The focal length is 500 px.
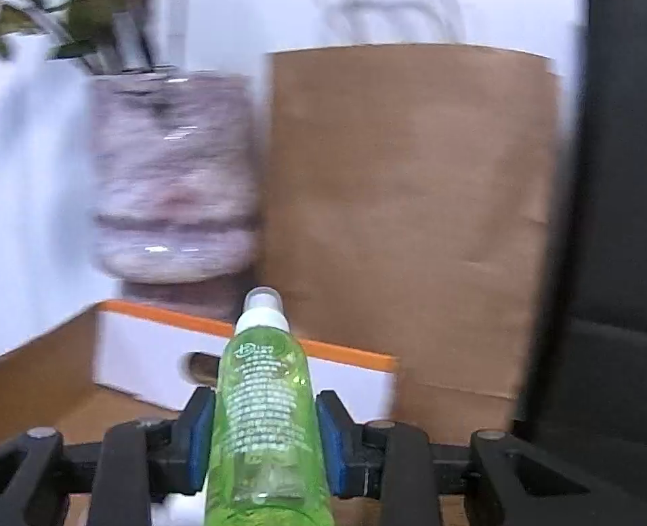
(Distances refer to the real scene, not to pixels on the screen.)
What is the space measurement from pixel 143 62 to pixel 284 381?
0.274m

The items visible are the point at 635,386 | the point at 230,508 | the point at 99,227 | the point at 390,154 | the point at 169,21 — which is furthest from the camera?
the point at 169,21

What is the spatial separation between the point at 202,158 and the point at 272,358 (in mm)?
228

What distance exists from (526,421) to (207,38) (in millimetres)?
405

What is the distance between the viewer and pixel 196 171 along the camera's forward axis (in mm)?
334

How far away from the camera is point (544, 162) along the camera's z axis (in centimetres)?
29.1

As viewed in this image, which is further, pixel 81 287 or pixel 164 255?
pixel 81 287

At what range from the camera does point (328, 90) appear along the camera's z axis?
34.2 centimetres

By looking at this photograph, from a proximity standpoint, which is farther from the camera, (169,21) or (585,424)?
(169,21)

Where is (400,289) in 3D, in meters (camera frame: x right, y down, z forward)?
(0.050, 0.017, 0.326)

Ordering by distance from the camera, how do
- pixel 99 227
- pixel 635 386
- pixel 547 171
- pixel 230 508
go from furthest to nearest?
1. pixel 99 227
2. pixel 547 171
3. pixel 635 386
4. pixel 230 508

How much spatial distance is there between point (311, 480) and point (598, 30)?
26.3 centimetres

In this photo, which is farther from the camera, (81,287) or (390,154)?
(81,287)

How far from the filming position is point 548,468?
7.9 centimetres

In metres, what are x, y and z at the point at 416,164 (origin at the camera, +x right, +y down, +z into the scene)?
(0.060, -0.063, 0.315)

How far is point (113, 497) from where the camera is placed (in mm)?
64

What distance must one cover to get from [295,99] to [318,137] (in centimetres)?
3.7

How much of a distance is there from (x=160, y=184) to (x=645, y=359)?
0.319 meters

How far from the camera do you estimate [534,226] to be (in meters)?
0.296

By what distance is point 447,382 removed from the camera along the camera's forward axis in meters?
0.318

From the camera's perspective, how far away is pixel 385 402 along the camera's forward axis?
31.0 cm

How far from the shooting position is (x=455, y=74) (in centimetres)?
29.8

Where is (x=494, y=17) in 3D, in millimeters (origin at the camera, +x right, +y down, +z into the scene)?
(130, -180, 327)
